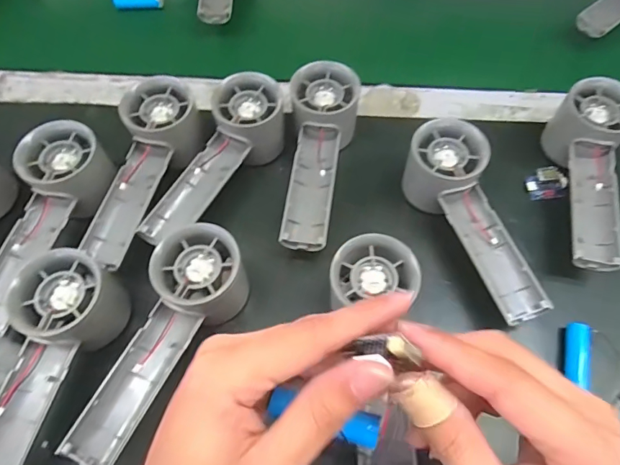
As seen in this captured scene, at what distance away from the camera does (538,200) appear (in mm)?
363

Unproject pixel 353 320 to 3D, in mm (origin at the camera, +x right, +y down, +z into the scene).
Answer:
(18, 35, 172)

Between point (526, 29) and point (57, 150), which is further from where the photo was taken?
point (526, 29)

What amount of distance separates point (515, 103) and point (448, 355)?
0.334 metres

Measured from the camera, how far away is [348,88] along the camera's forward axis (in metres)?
0.361

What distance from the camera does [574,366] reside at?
293 millimetres

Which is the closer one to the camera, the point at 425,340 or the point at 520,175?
the point at 425,340

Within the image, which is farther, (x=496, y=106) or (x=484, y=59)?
(x=484, y=59)

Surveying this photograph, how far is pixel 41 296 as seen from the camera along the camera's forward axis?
28.3 cm

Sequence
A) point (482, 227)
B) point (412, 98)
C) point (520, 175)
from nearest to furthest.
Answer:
1. point (482, 227)
2. point (520, 175)
3. point (412, 98)

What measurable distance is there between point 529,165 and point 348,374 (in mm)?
307

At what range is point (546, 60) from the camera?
559 mm

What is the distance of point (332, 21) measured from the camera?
23.16 inches

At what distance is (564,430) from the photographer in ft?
0.484

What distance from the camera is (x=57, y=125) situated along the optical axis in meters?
0.333

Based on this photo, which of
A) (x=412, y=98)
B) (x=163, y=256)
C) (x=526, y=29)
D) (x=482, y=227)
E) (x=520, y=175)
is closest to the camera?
(x=163, y=256)

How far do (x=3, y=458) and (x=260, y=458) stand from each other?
20.2 centimetres

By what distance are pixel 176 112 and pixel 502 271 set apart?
28.2 centimetres

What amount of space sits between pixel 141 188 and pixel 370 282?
0.199 m

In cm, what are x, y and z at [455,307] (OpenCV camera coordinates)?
(11.6, 6.0, 34.1)

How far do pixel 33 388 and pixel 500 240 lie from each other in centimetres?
33.4

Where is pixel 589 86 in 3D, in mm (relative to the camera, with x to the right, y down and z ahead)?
(228, -119, 345)

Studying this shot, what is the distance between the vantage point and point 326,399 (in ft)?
0.517
